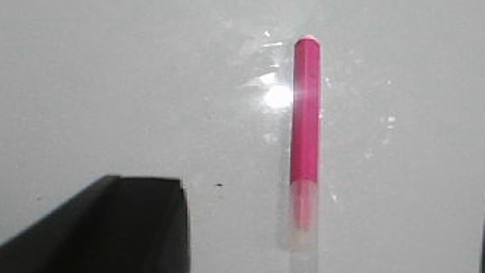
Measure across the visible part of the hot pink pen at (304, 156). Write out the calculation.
True span ≈ 12.9 cm
Endpoints: (302, 251), (307, 36)
Span in pixels = √((307 − 302)² + (251 − 36)²) = 215 px
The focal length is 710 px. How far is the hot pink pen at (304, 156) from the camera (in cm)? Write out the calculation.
Distance = focal length × true span / span in pixels = 710 × 12.9 / 215 = 42.6 cm
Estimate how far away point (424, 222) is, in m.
0.386
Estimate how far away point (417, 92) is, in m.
0.430
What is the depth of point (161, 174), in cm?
39.8
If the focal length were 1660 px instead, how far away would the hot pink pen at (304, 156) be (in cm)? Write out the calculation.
Distance = focal length × true span / span in pixels = 1660 × 12.9 / 215 = 99.6 cm
